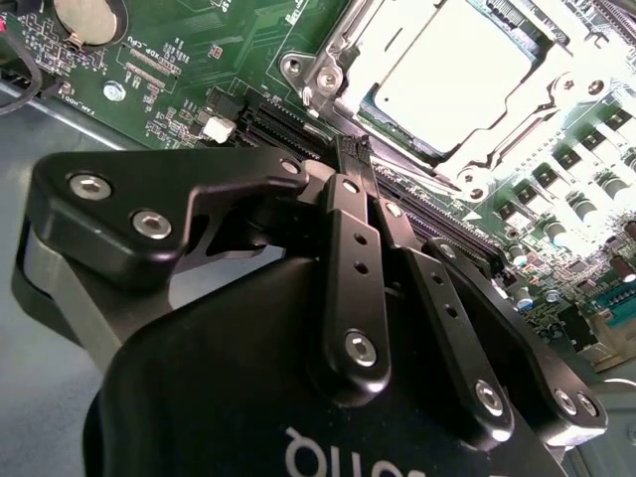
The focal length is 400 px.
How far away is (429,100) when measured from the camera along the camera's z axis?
13.9 centimetres

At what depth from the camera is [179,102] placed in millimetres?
152

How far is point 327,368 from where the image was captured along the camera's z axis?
6.6 cm

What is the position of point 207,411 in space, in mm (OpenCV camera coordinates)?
(-16, 25, 57)

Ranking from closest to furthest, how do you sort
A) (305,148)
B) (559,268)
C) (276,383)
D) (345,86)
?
(276,383), (345,86), (305,148), (559,268)

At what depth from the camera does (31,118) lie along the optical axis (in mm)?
142

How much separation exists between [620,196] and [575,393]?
10.6 centimetres

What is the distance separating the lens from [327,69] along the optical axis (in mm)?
136

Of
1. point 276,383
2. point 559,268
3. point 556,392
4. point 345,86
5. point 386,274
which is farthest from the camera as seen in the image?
point 559,268

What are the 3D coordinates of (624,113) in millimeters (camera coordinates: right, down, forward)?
(114, -46, 144)

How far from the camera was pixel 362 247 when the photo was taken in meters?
0.096

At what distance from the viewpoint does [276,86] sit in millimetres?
146

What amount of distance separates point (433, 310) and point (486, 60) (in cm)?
9.1

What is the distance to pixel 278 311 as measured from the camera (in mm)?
79

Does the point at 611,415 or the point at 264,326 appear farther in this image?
the point at 611,415

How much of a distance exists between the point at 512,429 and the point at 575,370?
0.176 metres

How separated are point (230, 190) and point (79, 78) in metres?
0.097

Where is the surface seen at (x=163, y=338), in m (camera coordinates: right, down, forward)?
(-0.024, 0.016, 0.063)

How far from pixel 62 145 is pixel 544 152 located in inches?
7.34

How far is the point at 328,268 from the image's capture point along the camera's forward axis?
86mm

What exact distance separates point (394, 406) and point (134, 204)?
2.47 inches

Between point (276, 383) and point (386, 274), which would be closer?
point (276, 383)

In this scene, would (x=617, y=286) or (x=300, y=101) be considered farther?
(x=617, y=286)
